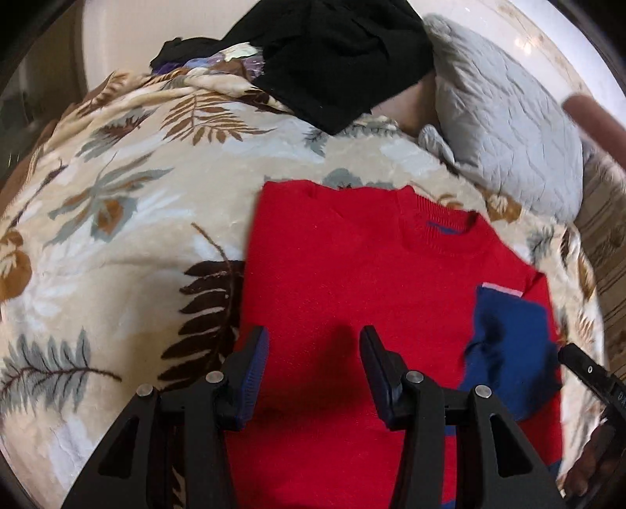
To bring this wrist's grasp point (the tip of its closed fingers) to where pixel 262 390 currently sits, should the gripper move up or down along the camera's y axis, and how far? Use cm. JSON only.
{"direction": "down", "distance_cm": 2.9}

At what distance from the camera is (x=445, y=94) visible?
0.281 meters

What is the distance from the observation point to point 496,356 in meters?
0.138

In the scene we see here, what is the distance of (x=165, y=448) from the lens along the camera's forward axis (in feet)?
0.167

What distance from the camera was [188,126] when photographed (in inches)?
9.41

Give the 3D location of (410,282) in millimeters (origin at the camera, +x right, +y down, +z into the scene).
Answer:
(73, 9, 168)

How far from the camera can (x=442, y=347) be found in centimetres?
14.4

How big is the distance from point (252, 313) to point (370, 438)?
0.101 metres

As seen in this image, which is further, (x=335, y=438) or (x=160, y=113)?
(x=160, y=113)

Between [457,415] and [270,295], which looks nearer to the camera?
[457,415]

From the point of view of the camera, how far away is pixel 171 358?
0.121m

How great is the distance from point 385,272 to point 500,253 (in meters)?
0.198

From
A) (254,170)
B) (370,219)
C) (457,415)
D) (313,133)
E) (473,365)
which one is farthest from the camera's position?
(313,133)

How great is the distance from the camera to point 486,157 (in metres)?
0.272

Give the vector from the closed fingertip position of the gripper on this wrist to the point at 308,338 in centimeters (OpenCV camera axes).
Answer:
(-0.2, 0.3, 0.0)

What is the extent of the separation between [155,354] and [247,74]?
438 millimetres

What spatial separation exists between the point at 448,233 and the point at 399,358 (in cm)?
19.6

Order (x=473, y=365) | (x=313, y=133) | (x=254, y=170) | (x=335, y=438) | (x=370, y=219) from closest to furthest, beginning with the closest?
(x=335, y=438), (x=473, y=365), (x=370, y=219), (x=254, y=170), (x=313, y=133)

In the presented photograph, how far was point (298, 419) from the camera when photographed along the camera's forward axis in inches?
4.38

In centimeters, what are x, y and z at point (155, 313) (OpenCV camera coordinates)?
(-10.0, 2.7, 12.9)

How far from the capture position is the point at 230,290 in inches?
6.10

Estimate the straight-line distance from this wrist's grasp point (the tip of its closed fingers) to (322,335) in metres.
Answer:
0.007

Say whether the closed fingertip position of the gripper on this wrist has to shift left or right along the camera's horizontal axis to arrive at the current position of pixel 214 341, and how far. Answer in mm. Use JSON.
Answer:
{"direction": "left", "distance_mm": 61}

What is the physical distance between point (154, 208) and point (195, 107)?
20.5 centimetres

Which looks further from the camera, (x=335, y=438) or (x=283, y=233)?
(x=283, y=233)

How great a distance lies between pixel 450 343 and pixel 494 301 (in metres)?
0.064

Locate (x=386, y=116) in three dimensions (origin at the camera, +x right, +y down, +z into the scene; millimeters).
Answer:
(144, -299, 381)
